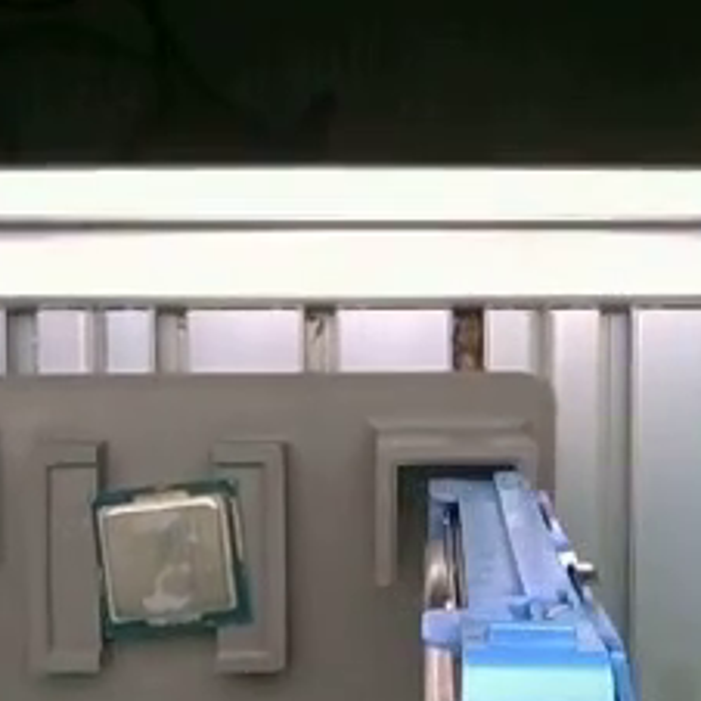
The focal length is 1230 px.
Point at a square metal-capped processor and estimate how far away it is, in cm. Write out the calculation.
Position in the image: (169, 559)
Opposite edges: (164, 489), (176, 629)
Span in the image = √((176 - 164)² + (629 - 489)²) = 141 px
Actual span ≈ 3.6 cm
Depth = focal length · actual span / span in the image = 1230 · 3.6 / 141 = 31.4 cm
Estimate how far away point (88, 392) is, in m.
0.320
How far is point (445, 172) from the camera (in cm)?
33.0
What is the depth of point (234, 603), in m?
0.312
